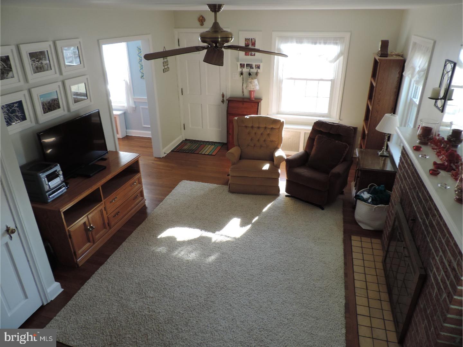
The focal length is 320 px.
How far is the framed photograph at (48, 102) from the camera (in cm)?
332.9
